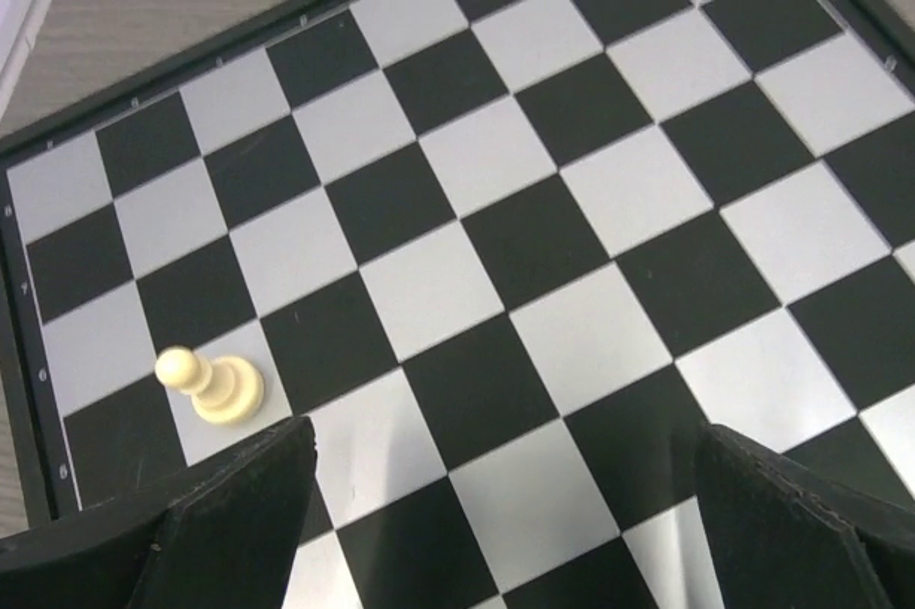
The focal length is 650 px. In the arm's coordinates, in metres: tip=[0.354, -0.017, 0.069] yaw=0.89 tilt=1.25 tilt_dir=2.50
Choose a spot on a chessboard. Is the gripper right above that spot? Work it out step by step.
Chessboard: pixel (559, 230)
Spot straight below the gripper: (517, 466)
Error right in the image ≈ 0.014 m
Error up in the image ≈ 0.073 m
Image right, in the arm's axes = (cos(yaw), sin(yaw)) = (cos(0.89), sin(0.89)) = (0.629, 0.777)
Image up, in the arm's axes = (-sin(yaw), cos(yaw)) = (-0.777, 0.629)
Move = error right · image right + error up · image up = 0.014 · (0.629, 0.777) + 0.073 · (-0.777, 0.629) = (-0.048, 0.057) m
Target = tip + move = (0.354, -0.017) + (-0.048, 0.057) = (0.306, 0.040) m
Distance to move = √((-0.048)² + 0.057²) = 0.075 m
Lined up (within 0.02 m)? 0.075 ≥ 0.02, so no
